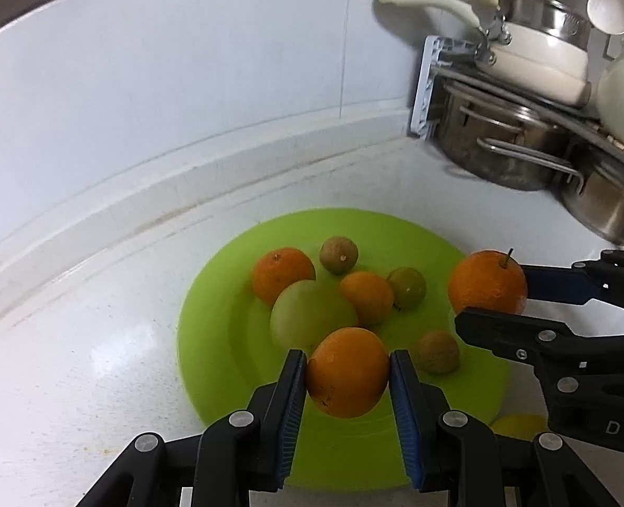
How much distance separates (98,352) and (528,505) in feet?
0.853

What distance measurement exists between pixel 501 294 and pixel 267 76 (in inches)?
11.93

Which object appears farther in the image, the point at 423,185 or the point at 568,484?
the point at 423,185

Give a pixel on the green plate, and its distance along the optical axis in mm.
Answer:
[215,319], 202 mm

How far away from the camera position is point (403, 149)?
1.413 feet

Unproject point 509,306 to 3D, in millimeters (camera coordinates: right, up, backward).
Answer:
(90, -23, -126)

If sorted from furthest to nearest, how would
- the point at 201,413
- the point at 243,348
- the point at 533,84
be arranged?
the point at 533,84 > the point at 243,348 > the point at 201,413

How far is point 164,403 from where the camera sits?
17.2 centimetres

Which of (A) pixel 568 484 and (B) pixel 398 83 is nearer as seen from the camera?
(A) pixel 568 484

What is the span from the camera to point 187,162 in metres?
0.300

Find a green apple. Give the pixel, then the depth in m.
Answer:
(310, 315), 0.165 m

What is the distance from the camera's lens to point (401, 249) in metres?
0.254

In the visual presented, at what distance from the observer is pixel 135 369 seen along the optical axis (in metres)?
0.188

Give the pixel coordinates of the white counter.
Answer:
(63, 393)

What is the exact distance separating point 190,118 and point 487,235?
318 mm

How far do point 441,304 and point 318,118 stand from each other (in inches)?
10.73

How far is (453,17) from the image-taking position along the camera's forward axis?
377 mm

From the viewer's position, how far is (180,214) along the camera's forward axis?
31.5 cm

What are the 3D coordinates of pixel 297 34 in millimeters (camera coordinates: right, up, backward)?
(-22, 235, -289)

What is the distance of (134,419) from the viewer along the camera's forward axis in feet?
0.530
